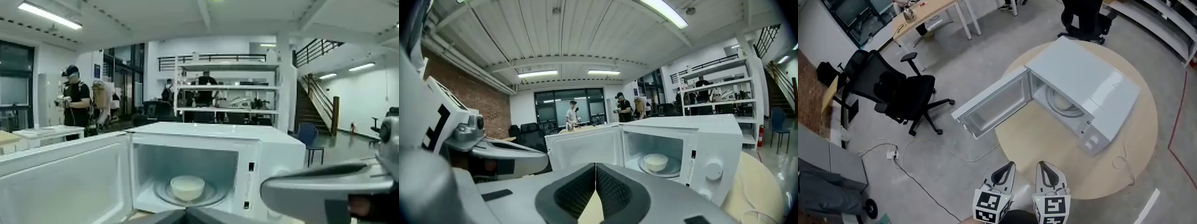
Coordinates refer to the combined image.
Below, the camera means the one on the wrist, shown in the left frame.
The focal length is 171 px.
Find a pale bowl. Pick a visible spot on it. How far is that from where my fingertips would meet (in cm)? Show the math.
Where the fingertips would meet: pixel (197, 203), depth ≈ 11.0 cm
Pale bowl: pixel (187, 189), depth ≈ 46.3 cm
Ahead = object depth - fingertip depth = 46.3 - 11.0 = 35.3 cm
Right of the fingertips ≈ 0.0 cm
Down from the fingertips ≈ 12.8 cm
Straight-line distance = sqrt(ahead^2 + right^2 + down^2) = sqrt(35.3^2 + 0.0^2 + 12.8^2) = 37.5 cm
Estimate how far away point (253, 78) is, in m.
3.425
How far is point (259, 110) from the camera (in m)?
2.991
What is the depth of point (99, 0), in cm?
242.8
